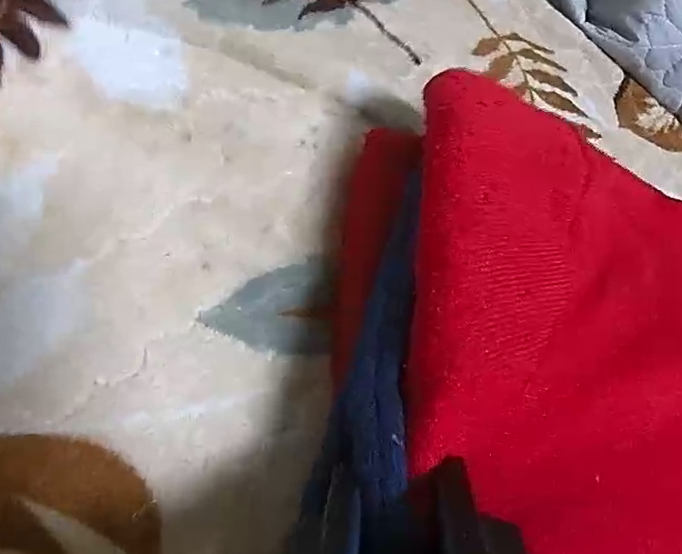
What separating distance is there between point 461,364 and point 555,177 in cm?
7.7

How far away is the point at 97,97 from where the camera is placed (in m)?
0.154

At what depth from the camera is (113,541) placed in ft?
0.339

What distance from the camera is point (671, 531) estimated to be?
0.119 meters

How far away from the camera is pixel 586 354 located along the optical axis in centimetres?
13.7

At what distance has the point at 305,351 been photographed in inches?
5.99

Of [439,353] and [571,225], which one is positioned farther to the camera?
[571,225]

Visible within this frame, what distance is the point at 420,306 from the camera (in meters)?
0.127

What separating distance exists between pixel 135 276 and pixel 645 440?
142mm

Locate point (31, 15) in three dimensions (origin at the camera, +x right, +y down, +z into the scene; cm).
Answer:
(-10.6, -9.0, 15.4)

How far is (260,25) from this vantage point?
0.662 ft

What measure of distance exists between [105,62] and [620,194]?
18.3 centimetres

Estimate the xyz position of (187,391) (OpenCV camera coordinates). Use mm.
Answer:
(-37, 27, 130)

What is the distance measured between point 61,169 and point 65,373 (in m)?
0.057

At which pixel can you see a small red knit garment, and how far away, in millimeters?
(584, 344), 139 millimeters

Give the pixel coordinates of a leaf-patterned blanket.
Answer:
(29,217)

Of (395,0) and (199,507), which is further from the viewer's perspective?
(395,0)

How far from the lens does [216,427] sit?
12.9cm
